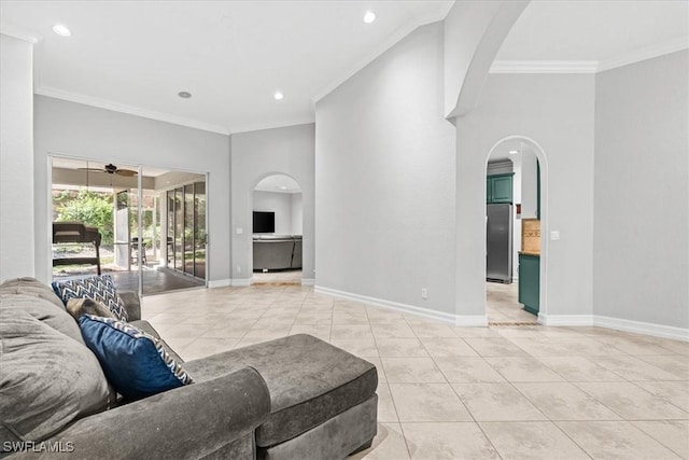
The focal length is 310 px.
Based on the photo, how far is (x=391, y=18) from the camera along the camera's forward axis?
3609 millimetres

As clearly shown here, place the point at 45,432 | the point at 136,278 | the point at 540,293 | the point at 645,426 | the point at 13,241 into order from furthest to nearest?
the point at 136,278
the point at 540,293
the point at 13,241
the point at 645,426
the point at 45,432

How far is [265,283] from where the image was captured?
6.58 m

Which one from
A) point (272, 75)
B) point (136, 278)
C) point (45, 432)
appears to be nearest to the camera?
point (45, 432)

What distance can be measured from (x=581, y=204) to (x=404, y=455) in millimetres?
3678

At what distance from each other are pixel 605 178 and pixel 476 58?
2268 mm

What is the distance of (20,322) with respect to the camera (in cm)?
103

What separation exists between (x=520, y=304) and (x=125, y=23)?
637 cm

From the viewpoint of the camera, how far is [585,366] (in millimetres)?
2627

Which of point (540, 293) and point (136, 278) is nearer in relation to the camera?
point (540, 293)

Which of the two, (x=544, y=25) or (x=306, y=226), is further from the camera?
(x=306, y=226)

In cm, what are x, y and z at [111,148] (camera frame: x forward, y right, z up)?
(517, -394, 138)

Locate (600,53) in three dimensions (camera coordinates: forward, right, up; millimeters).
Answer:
(3566, 2981, 2058)

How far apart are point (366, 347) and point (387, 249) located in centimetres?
158

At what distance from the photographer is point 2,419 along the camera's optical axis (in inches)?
29.1

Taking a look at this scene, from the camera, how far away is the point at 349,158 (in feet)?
15.8

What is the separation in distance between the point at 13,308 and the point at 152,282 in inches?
226

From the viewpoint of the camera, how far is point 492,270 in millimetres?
6824

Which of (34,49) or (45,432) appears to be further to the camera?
(34,49)

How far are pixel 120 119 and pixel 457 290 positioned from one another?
6.04 meters

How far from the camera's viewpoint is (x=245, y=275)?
6516mm

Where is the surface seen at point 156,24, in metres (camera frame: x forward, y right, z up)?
(3.45, -2.12, 2.32)

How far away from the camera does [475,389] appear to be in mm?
2254
